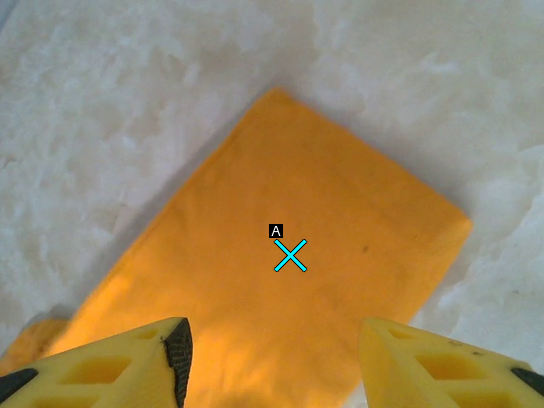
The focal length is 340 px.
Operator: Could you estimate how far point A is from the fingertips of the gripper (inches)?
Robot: 4.6
